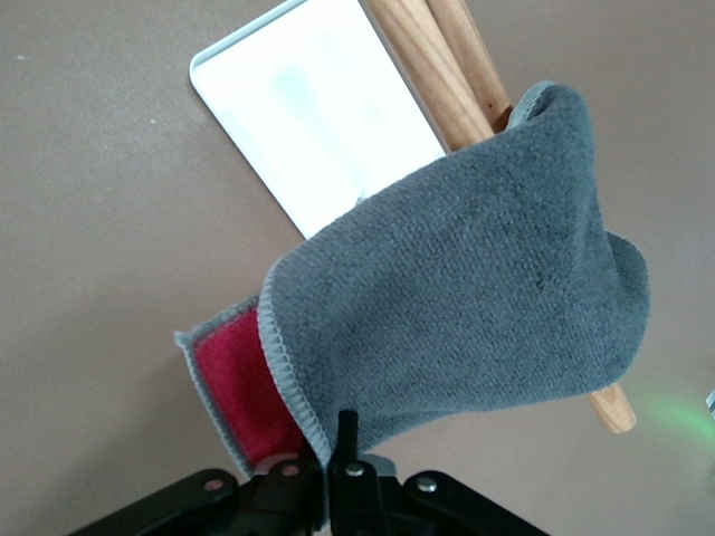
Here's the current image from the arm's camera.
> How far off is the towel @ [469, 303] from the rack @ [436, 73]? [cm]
9.3
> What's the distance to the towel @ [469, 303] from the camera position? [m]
0.143
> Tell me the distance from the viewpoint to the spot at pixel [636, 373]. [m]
0.389
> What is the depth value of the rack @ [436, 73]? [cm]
17.0
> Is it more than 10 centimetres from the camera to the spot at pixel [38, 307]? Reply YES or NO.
YES
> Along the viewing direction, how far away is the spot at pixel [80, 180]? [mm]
200
